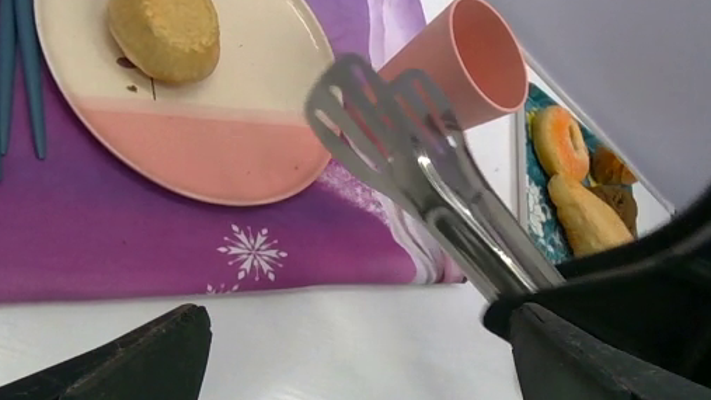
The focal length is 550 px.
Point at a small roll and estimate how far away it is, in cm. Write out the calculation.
Position in the image: (560, 143)
Edges: (547, 107), (571, 179)
Size in pixels = √((571 - 547)² + (179 - 107)²) = 76 px
Actual size ≈ 9.0 cm
Distance = focal length × actual size / size in pixels = 550 × 9.0 / 76 = 65.1 cm
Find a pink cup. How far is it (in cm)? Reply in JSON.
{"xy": [487, 65], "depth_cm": 41.4}
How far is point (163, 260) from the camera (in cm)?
31.0
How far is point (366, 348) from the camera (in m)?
0.406
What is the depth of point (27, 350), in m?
0.262
